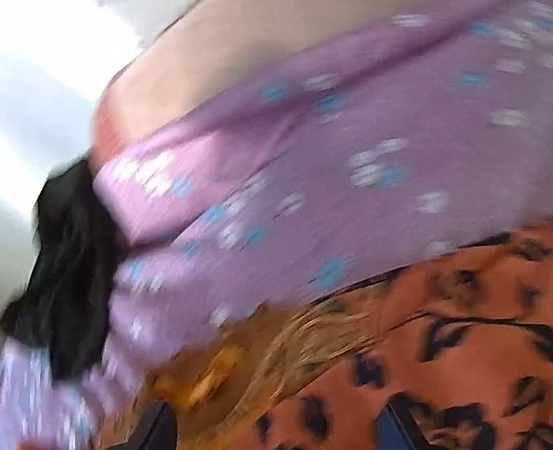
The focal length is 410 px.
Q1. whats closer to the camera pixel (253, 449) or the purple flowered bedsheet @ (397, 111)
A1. pixel (253, 449)

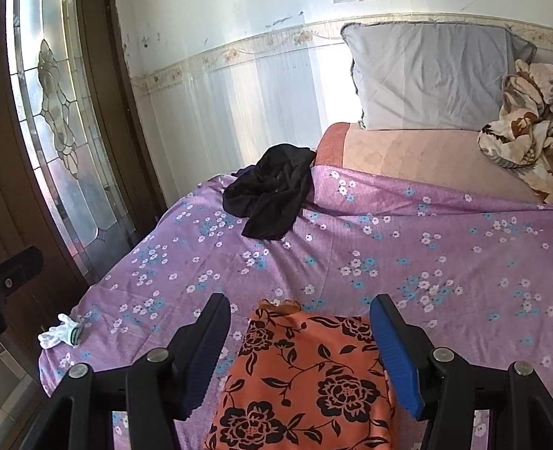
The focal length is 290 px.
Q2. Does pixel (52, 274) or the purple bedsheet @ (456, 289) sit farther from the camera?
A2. pixel (52, 274)

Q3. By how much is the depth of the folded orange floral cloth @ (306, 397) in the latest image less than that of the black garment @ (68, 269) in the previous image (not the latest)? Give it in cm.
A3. 20.9 centimetres

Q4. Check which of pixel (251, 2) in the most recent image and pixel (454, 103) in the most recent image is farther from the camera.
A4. pixel (251, 2) in the most recent image

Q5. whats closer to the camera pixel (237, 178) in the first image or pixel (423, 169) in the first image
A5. pixel (423, 169) in the first image

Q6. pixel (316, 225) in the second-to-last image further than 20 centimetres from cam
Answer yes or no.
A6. yes

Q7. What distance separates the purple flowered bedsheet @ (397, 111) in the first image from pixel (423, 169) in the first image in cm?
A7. approximately 9.3 centimetres

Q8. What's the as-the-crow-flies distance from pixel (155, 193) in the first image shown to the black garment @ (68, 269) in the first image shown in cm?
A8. approximately 17.3 centimetres

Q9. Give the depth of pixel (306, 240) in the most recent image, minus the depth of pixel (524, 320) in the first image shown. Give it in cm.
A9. 55.4 centimetres

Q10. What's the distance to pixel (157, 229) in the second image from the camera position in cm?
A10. approximately 94.7 centimetres

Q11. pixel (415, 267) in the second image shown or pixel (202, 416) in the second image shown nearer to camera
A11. pixel (202, 416) in the second image shown

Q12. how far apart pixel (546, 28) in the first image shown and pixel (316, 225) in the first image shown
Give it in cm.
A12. approximately 31.3 centimetres

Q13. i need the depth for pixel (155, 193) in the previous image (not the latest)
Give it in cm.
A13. approximately 51.1 centimetres

